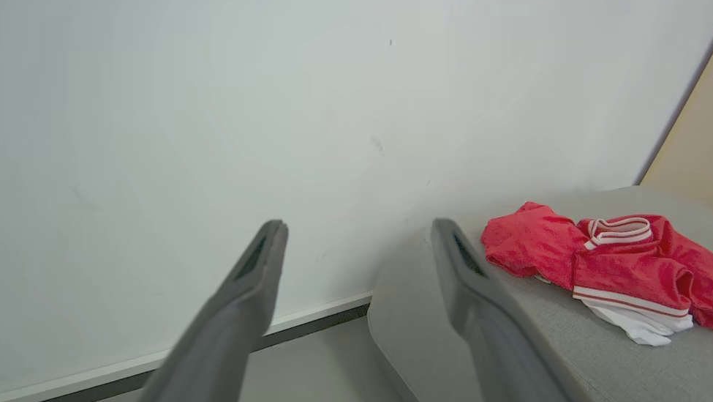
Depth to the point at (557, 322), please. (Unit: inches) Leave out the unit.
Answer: 17.7
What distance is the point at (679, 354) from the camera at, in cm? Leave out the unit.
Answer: 41.0
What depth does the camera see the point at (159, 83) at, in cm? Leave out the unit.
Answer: 40.4
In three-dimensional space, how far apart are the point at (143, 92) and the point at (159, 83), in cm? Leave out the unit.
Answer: 2.1
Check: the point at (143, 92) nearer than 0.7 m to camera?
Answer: yes
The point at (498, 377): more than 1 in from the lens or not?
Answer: yes
